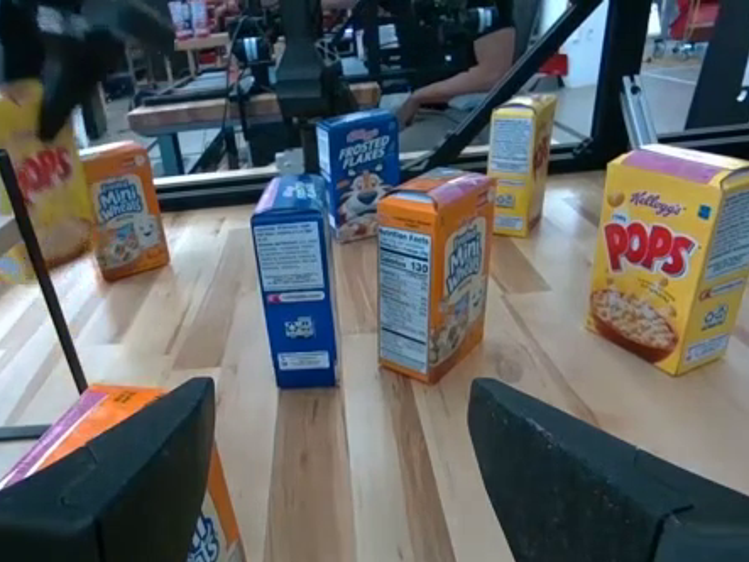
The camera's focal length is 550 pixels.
What size is the yellow cereal box located at column 688, row 197 along its longest edge? -> 130 mm
The blue cereal box located at column 357, row 136 from the yellow cereal box located at column 688, row 197, distance? -> 307 mm
What's the range from the camera to the yellow cereal box located at column 688, row 197? -> 299 mm
